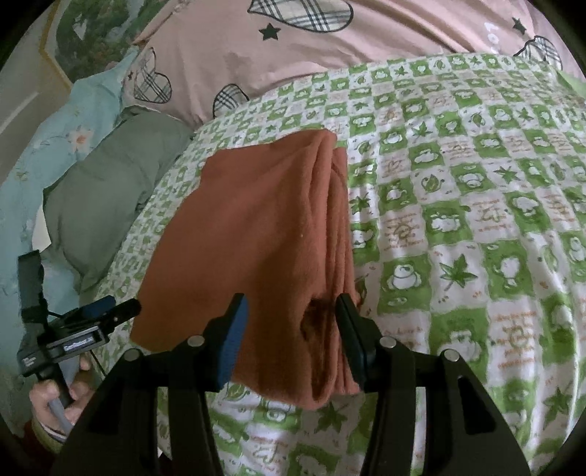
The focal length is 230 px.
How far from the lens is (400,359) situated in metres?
0.06

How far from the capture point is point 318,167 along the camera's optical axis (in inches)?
7.73

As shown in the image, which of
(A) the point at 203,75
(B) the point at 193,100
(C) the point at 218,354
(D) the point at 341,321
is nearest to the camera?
(C) the point at 218,354

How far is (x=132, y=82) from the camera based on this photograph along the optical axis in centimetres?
45.6

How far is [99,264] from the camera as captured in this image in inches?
16.41

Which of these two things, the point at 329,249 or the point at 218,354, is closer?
the point at 218,354

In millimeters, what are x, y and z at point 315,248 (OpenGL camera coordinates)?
(16, -5, -150)

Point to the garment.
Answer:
(256, 227)

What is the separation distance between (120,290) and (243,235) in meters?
0.34

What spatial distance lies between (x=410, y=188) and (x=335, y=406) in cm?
19.4

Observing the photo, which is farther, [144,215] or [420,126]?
[144,215]

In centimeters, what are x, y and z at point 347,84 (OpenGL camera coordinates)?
(10.5, 29.4, -33.9)

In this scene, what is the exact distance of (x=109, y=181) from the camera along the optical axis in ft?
1.40

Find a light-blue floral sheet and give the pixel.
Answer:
[62,147]

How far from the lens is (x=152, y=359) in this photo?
0.07 m

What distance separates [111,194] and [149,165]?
133 mm

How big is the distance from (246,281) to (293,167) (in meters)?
0.12

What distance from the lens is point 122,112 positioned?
514 mm

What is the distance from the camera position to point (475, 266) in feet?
0.37
